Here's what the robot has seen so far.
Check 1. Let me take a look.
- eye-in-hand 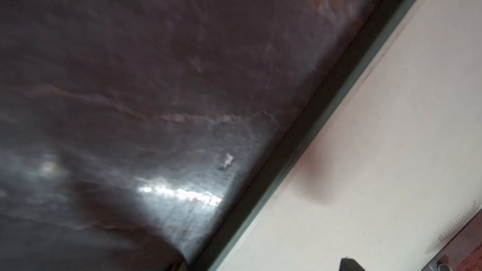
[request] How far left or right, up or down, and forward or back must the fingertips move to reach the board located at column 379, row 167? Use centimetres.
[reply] right: 7.0 centimeters, then up: 3.1 centimeters, then forward: 4.0 centimeters
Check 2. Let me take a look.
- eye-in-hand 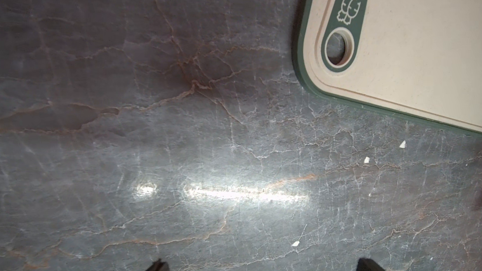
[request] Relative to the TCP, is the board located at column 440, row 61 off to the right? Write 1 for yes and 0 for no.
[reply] 1
